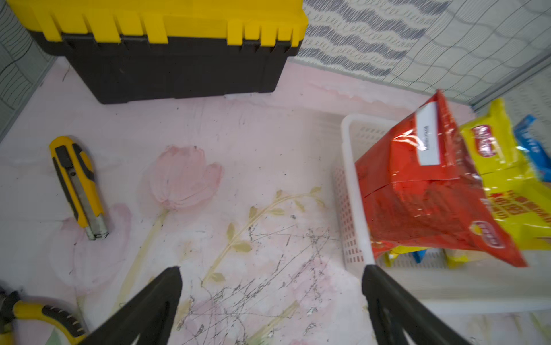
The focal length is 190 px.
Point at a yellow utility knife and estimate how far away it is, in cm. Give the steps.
Position in the image: (71, 161)
Edge pixels: (62, 136), (98, 238)
Size in the image = √((98 − 62)² + (238 − 136)²) = 108 px
Real size ≈ 15.1 cm
Distance from the camera = focal length × real size ÷ size in the image = 190 × 15.1 ÷ 108 = 26.6 cm
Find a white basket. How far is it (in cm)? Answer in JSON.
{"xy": [486, 286], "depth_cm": 32.6}
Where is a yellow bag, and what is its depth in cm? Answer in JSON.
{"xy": [488, 144], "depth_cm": 24.7}
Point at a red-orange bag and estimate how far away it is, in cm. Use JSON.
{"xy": [425, 203], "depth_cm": 19.8}
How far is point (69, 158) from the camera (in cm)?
26.5
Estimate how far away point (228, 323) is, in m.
0.253
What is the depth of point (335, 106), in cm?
48.3
